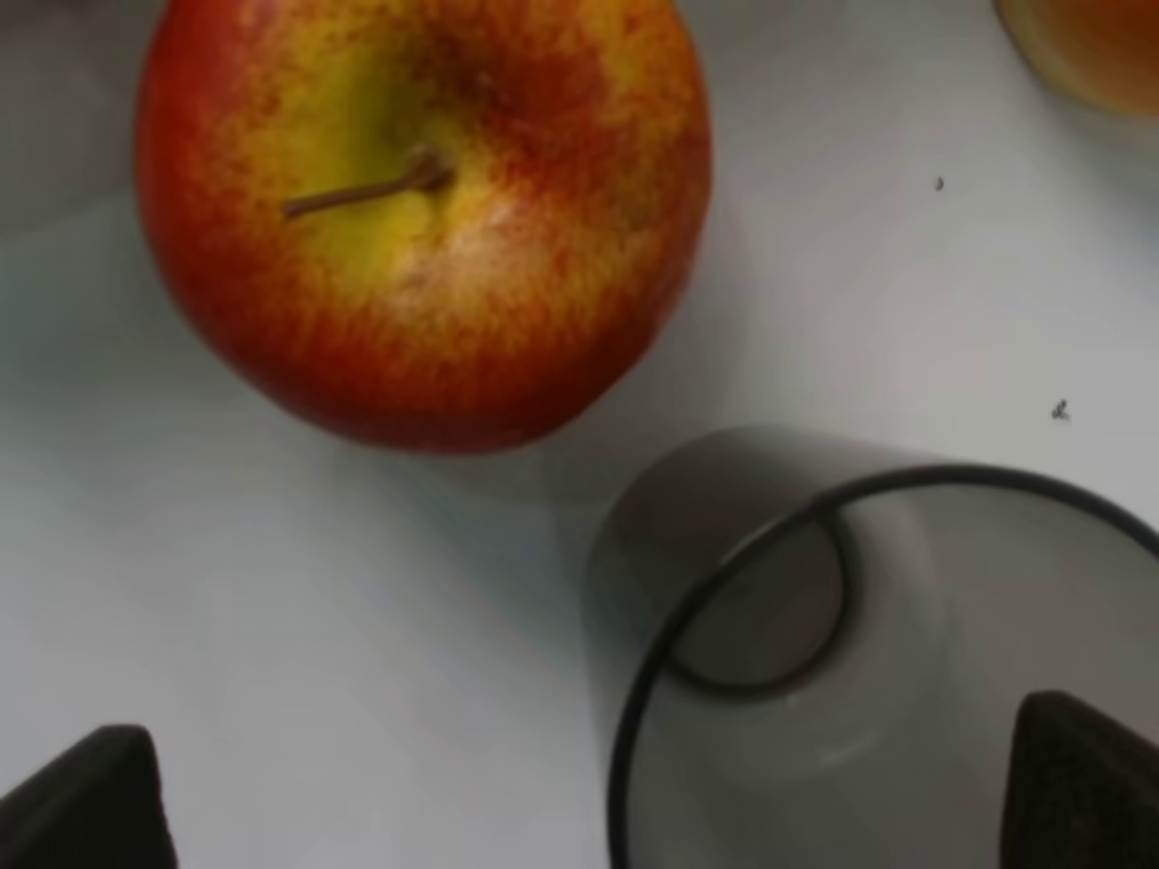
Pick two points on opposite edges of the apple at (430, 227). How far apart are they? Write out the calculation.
Actual size ≈ 7.4 cm
Opposite edges: (143, 227), (701, 227)
Apparent size = 701 - 143 = 558 px
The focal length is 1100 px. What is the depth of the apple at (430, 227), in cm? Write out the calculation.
Distance = focal length · actual size / apparent size = 1100 · 7.4 / 558 = 14.6 cm
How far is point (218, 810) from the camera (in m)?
0.221
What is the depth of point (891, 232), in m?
0.226
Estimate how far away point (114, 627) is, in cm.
21.5
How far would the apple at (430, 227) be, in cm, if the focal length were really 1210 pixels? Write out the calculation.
Distance = focal length · actual size / apparent size = 1210 · 7.4 / 558 = 16.0 cm
